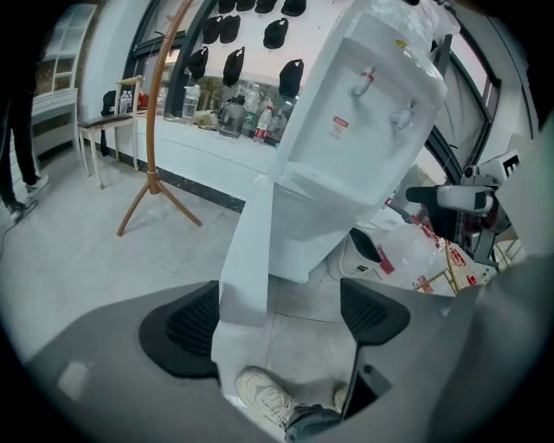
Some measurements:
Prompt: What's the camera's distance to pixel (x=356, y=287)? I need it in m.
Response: 0.067 m or so.

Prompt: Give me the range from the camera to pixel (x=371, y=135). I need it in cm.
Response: It's 22.6 cm away.

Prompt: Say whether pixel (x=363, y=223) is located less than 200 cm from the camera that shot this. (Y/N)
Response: Y.

